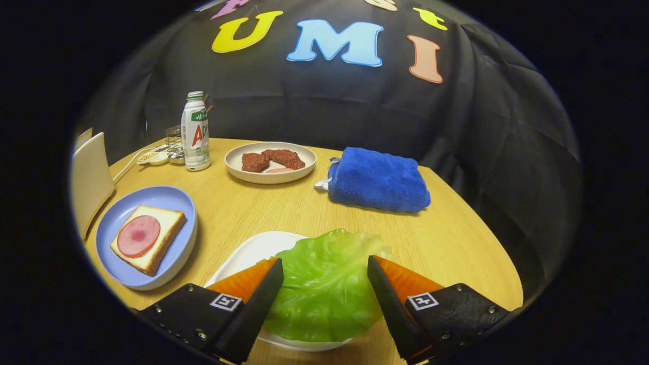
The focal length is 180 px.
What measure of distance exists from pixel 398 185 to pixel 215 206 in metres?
0.32

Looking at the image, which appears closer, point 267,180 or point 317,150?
point 267,180

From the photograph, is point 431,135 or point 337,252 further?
point 431,135

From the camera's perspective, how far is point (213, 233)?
19.8cm

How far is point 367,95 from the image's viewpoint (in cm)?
57.8

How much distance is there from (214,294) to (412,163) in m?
0.38

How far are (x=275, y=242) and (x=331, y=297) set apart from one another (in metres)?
0.11

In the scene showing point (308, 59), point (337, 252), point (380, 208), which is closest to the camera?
point (337, 252)

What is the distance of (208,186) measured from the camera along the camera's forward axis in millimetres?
312

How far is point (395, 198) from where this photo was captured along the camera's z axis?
0.28m

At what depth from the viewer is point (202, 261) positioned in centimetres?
15.2

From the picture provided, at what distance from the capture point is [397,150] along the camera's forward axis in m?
0.70

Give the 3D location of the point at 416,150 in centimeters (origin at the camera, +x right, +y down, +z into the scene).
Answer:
(40.7, -16.6, 69.6)

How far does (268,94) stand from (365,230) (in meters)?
0.64

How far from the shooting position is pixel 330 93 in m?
0.58

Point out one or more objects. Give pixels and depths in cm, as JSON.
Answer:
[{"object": "bottle", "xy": [195, 131], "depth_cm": 29.5}, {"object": "blue towel", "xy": [376, 179], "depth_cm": 28.7}, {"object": "blue plate", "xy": [179, 201], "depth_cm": 21.6}, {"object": "white tray", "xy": [246, 252], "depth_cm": 17.1}, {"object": "lettuce leaf", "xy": [323, 288], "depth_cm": 11.3}]

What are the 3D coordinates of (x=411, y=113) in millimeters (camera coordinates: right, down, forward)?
(356, -332, 610)

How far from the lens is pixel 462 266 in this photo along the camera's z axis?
6.84 inches
